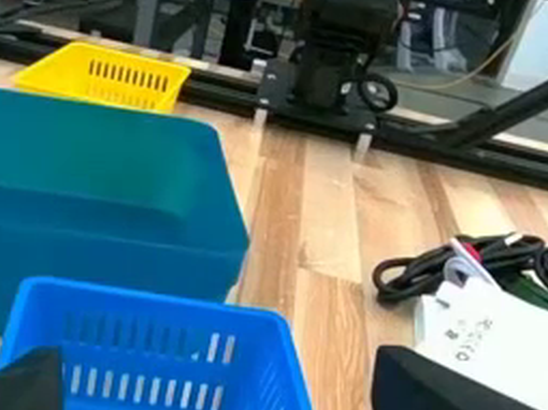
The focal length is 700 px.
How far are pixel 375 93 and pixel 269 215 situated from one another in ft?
0.941

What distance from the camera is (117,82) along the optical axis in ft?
2.145

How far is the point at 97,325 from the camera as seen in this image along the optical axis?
0.932 feet

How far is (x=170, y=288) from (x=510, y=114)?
0.520m

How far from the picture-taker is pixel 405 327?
441 mm

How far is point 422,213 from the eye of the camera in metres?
0.623

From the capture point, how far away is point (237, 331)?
29.5 cm

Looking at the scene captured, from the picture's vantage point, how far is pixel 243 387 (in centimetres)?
30.2

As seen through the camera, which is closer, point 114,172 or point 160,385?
point 160,385

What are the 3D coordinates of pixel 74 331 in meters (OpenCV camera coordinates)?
(-0.085, 0.054, 0.284)

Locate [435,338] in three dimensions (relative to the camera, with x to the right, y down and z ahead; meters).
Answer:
(0.087, 0.075, 0.400)

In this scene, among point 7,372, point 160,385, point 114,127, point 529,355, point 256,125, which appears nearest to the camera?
point 7,372

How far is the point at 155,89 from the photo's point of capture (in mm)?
651

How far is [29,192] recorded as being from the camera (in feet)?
1.540

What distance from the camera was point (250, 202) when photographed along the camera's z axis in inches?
21.81

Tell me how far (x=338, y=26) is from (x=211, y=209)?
0.348 m

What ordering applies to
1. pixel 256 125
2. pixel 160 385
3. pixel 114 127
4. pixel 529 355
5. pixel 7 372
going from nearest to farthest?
pixel 7 372
pixel 160 385
pixel 529 355
pixel 114 127
pixel 256 125

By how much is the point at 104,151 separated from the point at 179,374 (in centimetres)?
22.3

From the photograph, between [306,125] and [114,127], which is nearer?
[114,127]

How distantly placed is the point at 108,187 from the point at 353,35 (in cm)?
33.6

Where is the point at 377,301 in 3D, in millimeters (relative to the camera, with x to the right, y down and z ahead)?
(64, 63, 460)

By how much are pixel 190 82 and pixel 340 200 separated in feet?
0.832
